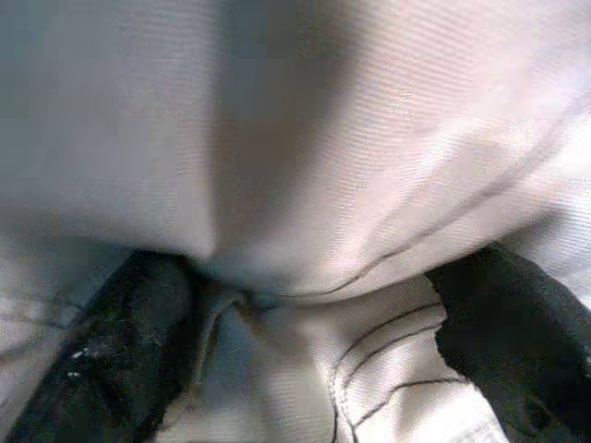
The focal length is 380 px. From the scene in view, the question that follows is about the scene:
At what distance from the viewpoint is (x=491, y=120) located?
0.06 m

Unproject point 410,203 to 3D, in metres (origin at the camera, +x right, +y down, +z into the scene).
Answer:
(0.022, -0.002, 0.070)

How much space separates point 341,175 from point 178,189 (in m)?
0.03

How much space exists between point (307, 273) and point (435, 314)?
0.118ft

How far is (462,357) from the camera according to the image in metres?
0.08

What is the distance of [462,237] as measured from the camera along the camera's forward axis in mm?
77

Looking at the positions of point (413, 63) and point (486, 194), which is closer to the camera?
point (413, 63)

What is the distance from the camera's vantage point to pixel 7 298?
8.2 cm

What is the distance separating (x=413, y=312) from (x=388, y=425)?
2.9cm

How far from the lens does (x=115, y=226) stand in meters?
0.07

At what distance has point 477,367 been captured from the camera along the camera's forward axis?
0.246ft

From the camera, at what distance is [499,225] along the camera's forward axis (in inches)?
3.01

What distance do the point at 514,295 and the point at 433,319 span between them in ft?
0.08

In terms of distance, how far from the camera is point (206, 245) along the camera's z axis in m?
0.07

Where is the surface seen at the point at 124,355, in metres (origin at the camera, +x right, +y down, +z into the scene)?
(-0.028, 0.023, 0.061)

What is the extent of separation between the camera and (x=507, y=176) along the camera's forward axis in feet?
0.24

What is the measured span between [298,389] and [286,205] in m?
0.05

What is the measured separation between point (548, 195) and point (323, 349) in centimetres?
5.9

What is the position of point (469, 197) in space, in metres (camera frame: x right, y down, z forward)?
(0.034, -0.004, 0.073)

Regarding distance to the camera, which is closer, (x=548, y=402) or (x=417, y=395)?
(x=548, y=402)
